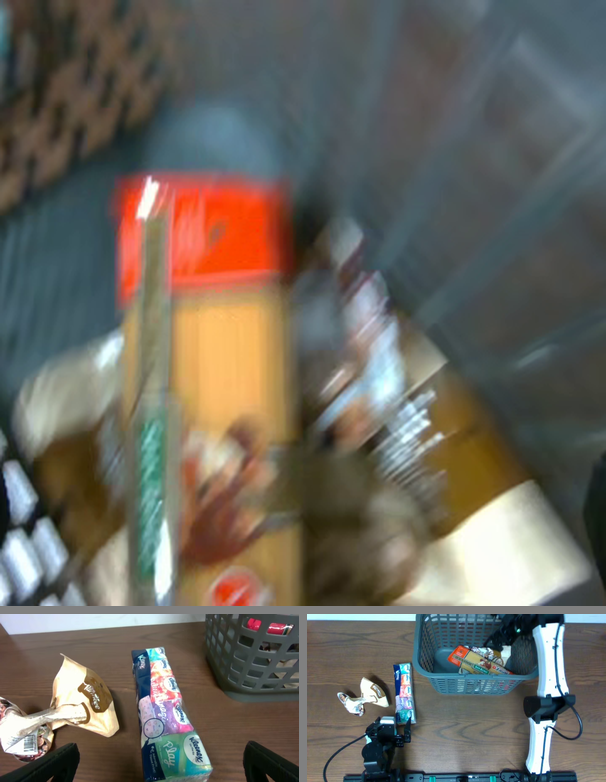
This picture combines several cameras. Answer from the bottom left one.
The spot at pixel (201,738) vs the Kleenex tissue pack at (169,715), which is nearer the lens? The Kleenex tissue pack at (169,715) is closer.
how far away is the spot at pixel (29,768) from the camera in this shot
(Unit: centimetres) Looks like 6.2 centimetres.
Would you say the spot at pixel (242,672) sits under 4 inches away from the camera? no
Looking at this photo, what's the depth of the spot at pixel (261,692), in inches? Somewhere near 10.3 inches.
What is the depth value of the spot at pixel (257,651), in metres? 0.198 metres.
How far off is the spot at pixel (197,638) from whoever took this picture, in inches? I'd say 18.8 inches.
